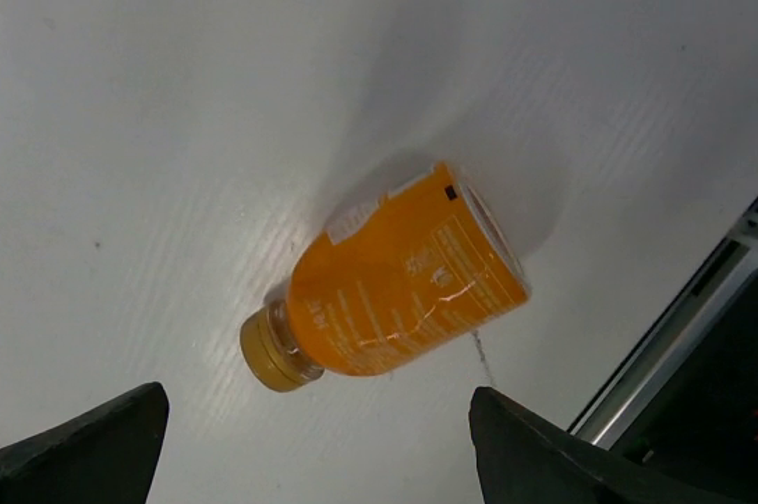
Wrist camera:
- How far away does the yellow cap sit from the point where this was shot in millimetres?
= 234
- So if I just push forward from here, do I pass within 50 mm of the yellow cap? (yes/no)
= no
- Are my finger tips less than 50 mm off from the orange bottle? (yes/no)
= no
